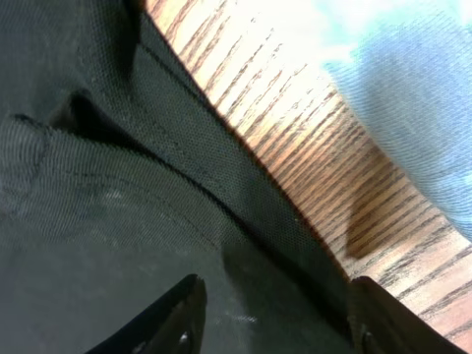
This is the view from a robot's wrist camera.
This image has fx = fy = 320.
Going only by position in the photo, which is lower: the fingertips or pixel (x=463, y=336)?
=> Pixel (x=463, y=336)
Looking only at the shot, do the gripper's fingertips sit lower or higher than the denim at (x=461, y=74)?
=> Lower
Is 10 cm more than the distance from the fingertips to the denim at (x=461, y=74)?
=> Yes
